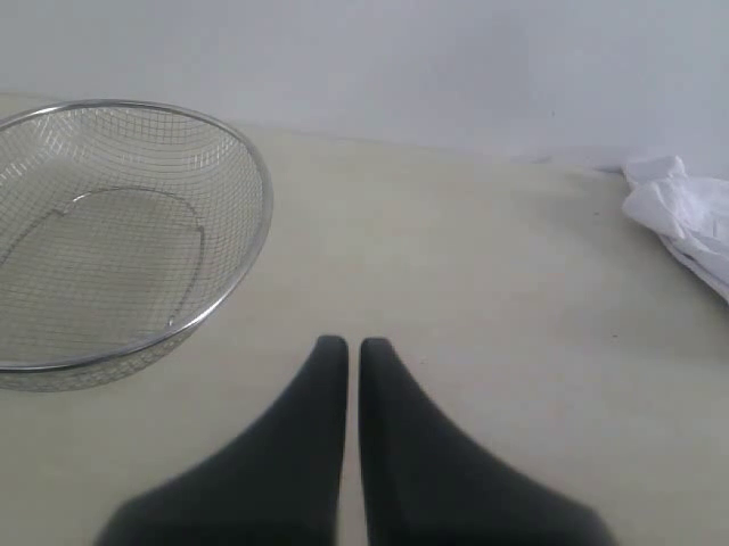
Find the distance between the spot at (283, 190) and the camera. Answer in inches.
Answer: 21.8
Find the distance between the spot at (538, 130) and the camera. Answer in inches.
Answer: 27.2
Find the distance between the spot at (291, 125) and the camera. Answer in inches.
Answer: 26.4
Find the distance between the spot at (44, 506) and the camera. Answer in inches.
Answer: 10.6
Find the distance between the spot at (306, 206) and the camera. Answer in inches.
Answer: 21.0
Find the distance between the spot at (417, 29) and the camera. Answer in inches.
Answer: 23.5
